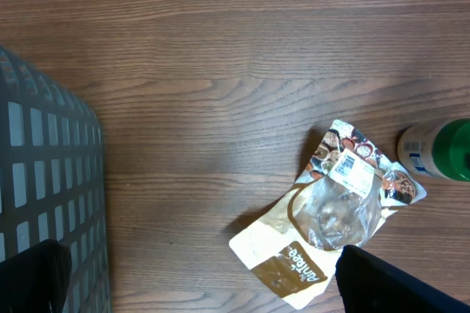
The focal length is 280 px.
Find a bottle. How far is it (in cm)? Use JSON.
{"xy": [438, 143], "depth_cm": 29.2}
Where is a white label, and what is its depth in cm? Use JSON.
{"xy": [351, 173], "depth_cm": 31.8}
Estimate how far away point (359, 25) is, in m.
0.358
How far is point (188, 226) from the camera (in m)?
0.380
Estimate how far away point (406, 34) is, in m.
0.356
